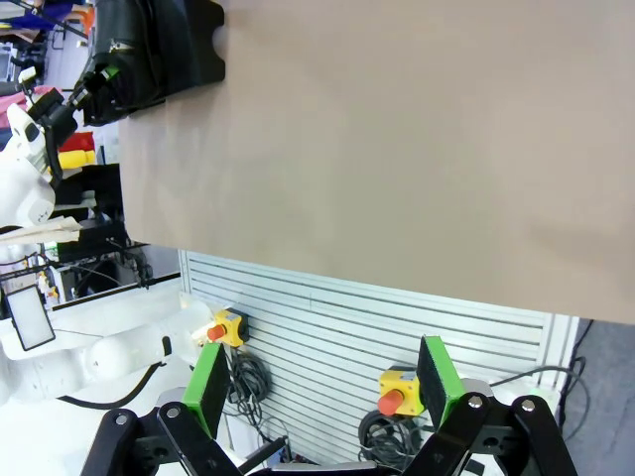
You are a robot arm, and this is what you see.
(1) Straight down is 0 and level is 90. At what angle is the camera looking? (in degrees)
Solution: 39
